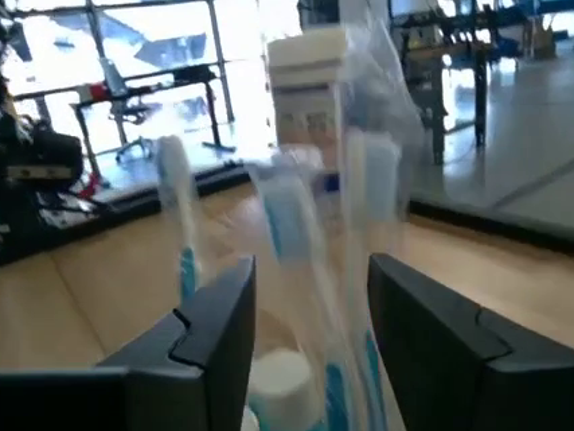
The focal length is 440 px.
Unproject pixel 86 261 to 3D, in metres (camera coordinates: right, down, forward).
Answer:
(-0.231, 0.053, 0.501)

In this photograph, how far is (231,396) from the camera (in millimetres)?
74

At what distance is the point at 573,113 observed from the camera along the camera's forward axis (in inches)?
150.10

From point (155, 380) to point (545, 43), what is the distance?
16.478ft

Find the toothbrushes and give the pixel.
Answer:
[295, 233]

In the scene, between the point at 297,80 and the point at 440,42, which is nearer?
the point at 297,80

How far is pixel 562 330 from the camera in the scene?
0.303 meters

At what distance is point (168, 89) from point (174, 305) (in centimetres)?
428.7

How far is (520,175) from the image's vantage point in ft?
9.277

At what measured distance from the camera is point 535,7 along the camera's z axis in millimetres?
4072

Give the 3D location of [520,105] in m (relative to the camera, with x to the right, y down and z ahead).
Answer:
(2.284, -1.071, 4.262)

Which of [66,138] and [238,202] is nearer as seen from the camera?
[66,138]

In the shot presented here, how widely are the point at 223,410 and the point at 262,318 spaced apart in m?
0.296

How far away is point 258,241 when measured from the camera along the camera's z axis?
492 millimetres

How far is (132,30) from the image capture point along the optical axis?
4188 mm

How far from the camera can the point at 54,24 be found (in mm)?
3880

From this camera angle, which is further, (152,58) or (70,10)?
(152,58)

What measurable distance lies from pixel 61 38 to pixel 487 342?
4697 millimetres
